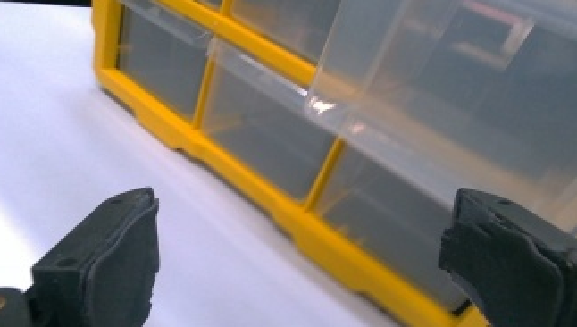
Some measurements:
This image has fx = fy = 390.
[request] Can you tell if point <70, 243> is closer to the camera than point <343, 274>?
[reply] Yes.
[request] Can you tell if point <386, 165> is more than 50 cm away from the camera?
[reply] No.
[request] farther from camera: point <454, 256> or point <315, 213>? Reply in plain English.
[reply] Given point <454, 256> and point <315, 213>, the farther one from the lens is point <315, 213>.
